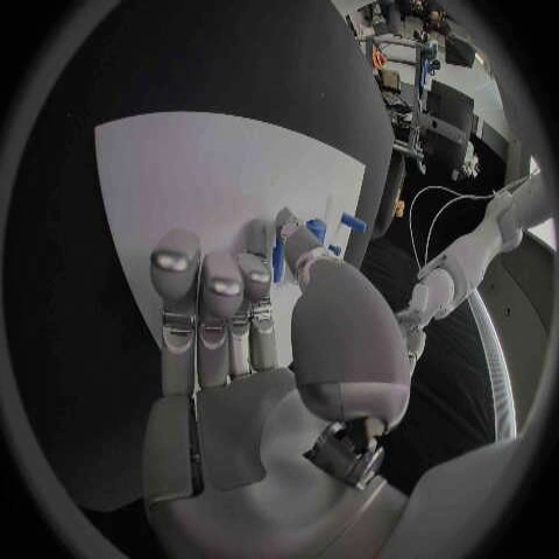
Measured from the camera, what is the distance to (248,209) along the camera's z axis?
4.64 inches

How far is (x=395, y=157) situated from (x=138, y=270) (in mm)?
1511

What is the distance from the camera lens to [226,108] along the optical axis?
7.4 cm

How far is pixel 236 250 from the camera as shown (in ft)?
0.413

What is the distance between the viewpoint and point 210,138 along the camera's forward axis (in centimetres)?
7.6

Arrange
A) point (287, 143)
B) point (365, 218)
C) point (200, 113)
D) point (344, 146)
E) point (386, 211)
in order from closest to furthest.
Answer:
1. point (200, 113)
2. point (287, 143)
3. point (344, 146)
4. point (365, 218)
5. point (386, 211)

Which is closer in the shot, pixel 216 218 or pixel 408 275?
pixel 216 218

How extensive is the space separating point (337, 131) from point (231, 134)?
15.6 centimetres

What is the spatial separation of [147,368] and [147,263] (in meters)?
0.083

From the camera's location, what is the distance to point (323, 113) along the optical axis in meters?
0.132

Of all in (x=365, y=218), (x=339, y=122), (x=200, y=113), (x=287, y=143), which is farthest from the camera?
(x=365, y=218)

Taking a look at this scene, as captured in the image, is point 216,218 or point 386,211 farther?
point 386,211

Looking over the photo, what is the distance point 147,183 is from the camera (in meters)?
0.061

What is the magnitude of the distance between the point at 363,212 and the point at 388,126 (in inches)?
10.24

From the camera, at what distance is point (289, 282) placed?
0.204m

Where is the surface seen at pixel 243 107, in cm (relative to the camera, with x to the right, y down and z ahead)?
(-2.1, -9.3, 8.1)

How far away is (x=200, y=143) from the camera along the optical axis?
0.074 meters

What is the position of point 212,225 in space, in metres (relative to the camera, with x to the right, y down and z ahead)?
(-0.044, -0.030, 0.102)

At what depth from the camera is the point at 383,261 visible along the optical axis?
180.8 centimetres

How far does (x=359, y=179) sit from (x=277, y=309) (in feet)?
0.840

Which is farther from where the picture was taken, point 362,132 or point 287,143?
point 362,132

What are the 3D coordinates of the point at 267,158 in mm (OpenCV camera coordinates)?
(-6, -77, 111)
